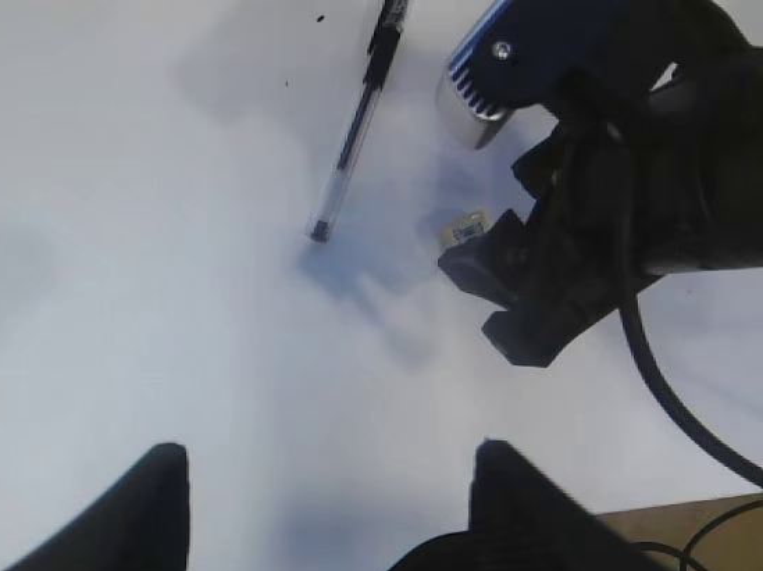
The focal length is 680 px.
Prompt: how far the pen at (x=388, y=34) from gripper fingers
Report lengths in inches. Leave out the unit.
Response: 11.0

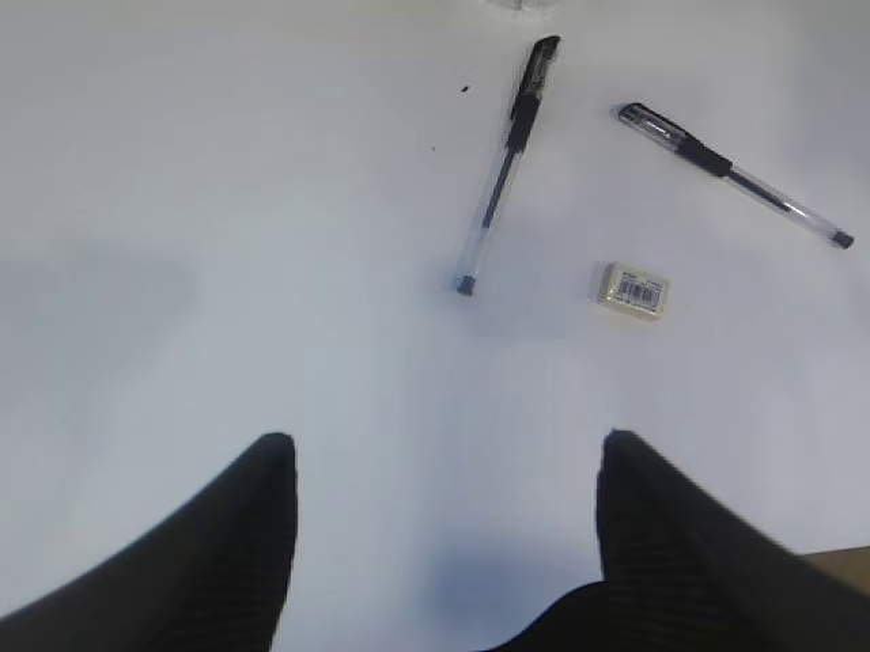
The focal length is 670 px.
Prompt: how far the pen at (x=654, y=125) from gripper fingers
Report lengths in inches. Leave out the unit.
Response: 12.0

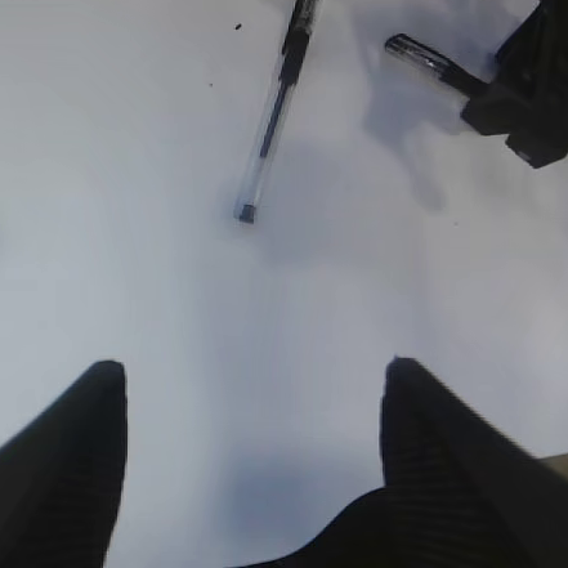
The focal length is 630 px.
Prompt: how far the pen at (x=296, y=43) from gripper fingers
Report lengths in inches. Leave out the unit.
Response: 10.8

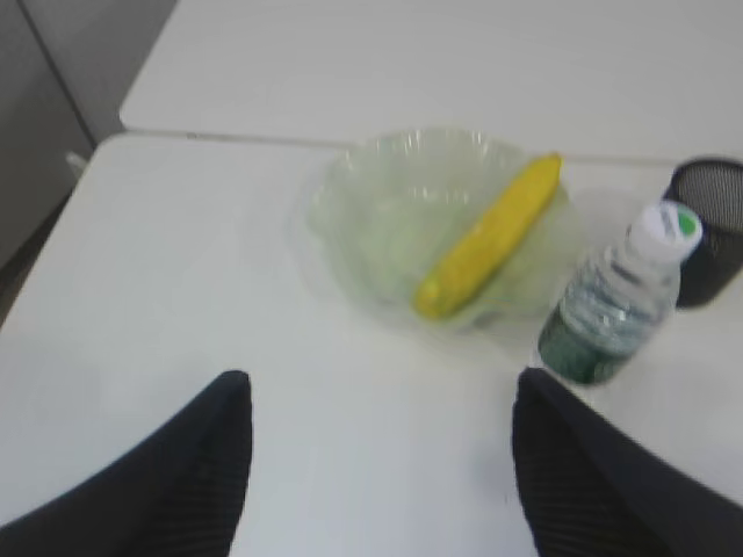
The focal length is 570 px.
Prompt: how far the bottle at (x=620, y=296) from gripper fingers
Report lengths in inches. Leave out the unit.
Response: 10.1

